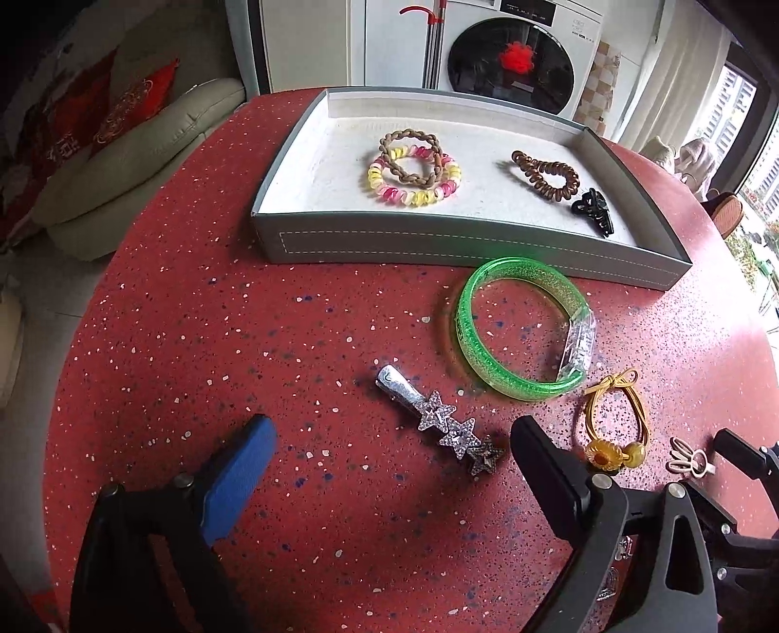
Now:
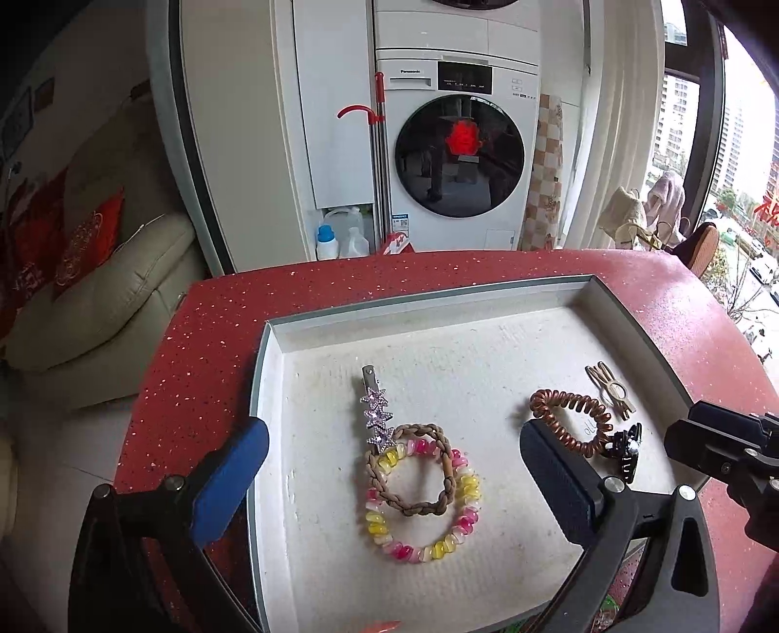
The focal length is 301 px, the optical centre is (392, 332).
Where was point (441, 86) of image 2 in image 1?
[503, 9]
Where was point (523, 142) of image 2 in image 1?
[574, 78]
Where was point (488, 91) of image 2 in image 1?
[548, 23]
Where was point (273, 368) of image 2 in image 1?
[322, 115]
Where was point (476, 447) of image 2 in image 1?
[466, 169]
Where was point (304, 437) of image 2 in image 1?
[335, 149]
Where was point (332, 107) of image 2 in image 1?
[396, 7]
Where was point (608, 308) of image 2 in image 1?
[596, 150]
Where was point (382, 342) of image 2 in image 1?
[408, 119]
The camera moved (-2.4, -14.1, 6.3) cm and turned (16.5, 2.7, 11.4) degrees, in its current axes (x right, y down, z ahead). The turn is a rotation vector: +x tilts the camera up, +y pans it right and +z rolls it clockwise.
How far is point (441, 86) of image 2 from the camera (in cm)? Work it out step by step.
In image 1: (503, 9)
Lens distortion: too large to triangulate
Estimated depth ≈ 74.7 cm
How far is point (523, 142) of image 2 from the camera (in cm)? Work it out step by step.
In image 1: (574, 78)
Lens distortion: too large to triangulate
Estimated depth ≈ 90.2 cm
